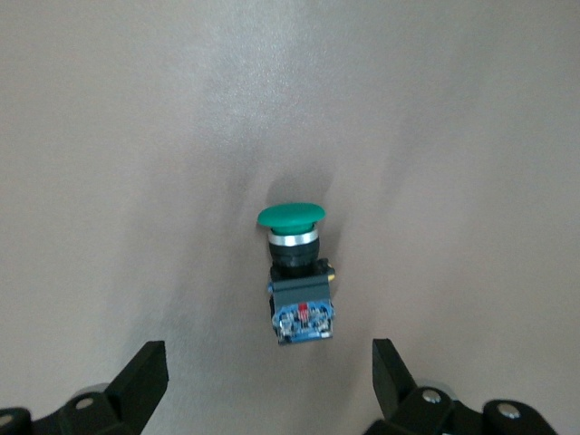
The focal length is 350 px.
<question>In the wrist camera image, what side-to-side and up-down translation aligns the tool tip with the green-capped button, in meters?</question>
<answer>0.013 m right; 0.057 m up</answer>
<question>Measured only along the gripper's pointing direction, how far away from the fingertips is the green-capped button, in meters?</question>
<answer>~0.035 m</answer>
